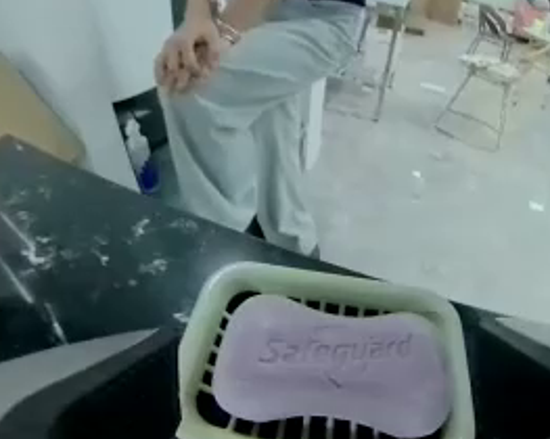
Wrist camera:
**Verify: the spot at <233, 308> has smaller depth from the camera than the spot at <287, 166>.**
yes

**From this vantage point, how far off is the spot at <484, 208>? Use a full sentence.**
Measured from the camera, the spot at <484, 208> is 143 centimetres away.

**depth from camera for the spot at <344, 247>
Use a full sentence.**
From the lens, the spot at <344, 247> is about 129 centimetres away.

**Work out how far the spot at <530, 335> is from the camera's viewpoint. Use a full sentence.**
Looking through the camera, the spot at <530, 335> is about 7 centimetres away.

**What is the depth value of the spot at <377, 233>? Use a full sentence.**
From where the picture was taken, the spot at <377, 233> is about 134 centimetres away.

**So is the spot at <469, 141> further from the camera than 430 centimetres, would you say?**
no

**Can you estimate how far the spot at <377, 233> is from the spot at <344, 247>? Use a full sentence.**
Measured point to point, the spot at <344, 247> and the spot at <377, 233> are 18 centimetres apart.

